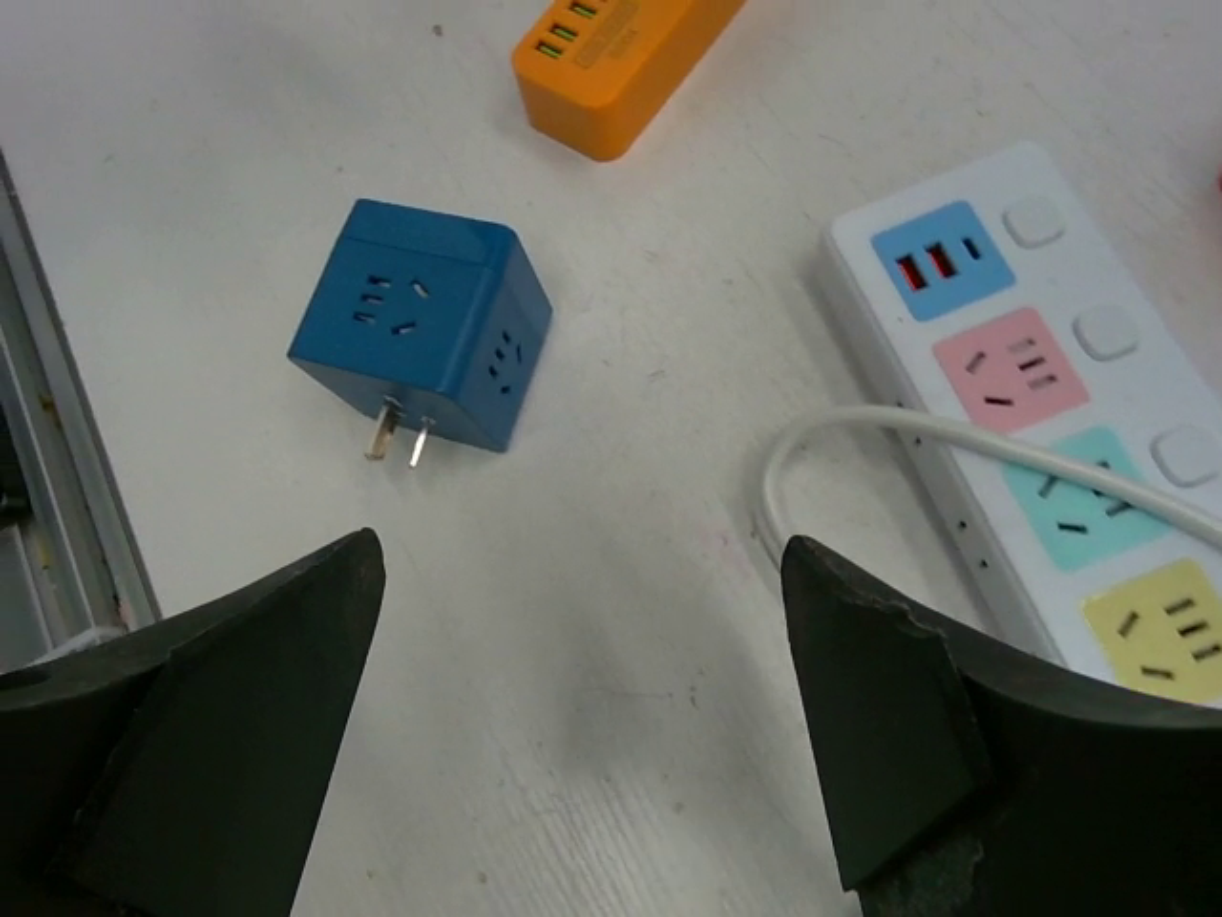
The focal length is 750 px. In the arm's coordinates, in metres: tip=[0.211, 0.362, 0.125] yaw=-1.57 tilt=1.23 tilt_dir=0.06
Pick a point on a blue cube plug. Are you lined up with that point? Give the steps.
Blue cube plug: pixel (426, 319)
Going straight down, the gripper lands at: (642, 625)
Error right in the image ≈ -0.058 m
Error up in the image ≈ 0.083 m
Image right, in the arm's axes = (cos(yaw), sin(yaw)) = (cos(-1.57), sin(-1.57)) = (0.001, -1.000)
Image up, in the arm's axes = (-sin(yaw), cos(yaw)) = (1.000, 0.001)
Move = error right · image right + error up · image up = -0.058 · (0.001, -1.000) + 0.083 · (1.000, 0.001) = (0.083, 0.058) m
Goal = tip + move = (0.211, 0.362) + (0.083, 0.058) = (0.294, 0.420) m
Distance to move = √(0.083² + 0.058²) = 0.101 m
Lined up (within 0.02 m)? 0.101 ≥ 0.02, so no
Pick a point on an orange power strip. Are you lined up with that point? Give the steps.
Orange power strip: pixel (600, 65)
Going straight down, the gripper lands at: (642, 625)
Error right in the image ≈ -0.010 m
Error up in the image ≈ 0.201 m
Image right, in the arm's axes = (cos(yaw), sin(yaw)) = (cos(-1.57), sin(-1.57)) = (0.001, -1.000)
Image up, in the arm's axes = (-sin(yaw), cos(yaw)) = (1.000, 0.001)
Move = error right · image right + error up · image up = -0.010 · (0.001, -1.000) + 0.201 · (1.000, 0.001) = (0.201, 0.010) m
Goal = tip + move = (0.211, 0.362) + (0.201, 0.010) = (0.412, 0.372) m
Distance to move = √(0.201² + 0.010²) = 0.201 m
Lined up (within 0.02 m)? 0.201 ≥ 0.02, so no
